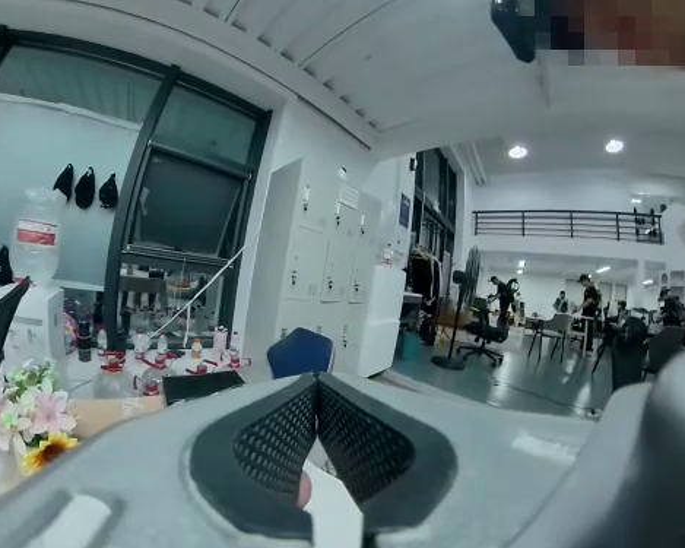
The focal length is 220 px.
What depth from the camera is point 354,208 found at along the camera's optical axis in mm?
1653

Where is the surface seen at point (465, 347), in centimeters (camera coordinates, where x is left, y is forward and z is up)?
(-179.5, 298.7, -106.4)

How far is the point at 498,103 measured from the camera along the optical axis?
1535 millimetres

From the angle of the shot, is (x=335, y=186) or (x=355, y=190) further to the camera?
(x=355, y=190)

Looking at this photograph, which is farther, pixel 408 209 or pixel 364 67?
pixel 408 209

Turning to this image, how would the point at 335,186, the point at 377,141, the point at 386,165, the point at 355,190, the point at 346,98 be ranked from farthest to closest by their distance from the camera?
the point at 386,165, the point at 377,141, the point at 346,98, the point at 355,190, the point at 335,186

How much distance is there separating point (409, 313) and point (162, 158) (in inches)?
135.85

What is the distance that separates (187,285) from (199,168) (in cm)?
97.6

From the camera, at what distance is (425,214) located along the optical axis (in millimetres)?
4480

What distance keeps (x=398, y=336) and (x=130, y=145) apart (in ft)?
10.909

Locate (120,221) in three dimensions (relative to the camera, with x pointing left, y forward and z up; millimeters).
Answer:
(1448, 1014, 339)

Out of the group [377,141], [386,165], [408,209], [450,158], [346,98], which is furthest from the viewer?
[450,158]

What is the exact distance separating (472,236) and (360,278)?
5.753 metres

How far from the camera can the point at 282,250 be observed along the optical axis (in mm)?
1302

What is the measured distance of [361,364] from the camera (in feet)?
6.249

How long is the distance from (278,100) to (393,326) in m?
2.413

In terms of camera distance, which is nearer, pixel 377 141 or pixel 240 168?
pixel 240 168

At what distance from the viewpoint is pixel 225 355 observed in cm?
131.9

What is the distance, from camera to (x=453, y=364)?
248.3 cm

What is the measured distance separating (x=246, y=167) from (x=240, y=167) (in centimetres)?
5.5

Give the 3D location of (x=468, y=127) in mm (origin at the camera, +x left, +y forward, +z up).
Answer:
(-1246, 1770, 1387)

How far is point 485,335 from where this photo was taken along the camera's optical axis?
8.927 ft

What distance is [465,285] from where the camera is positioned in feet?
8.157
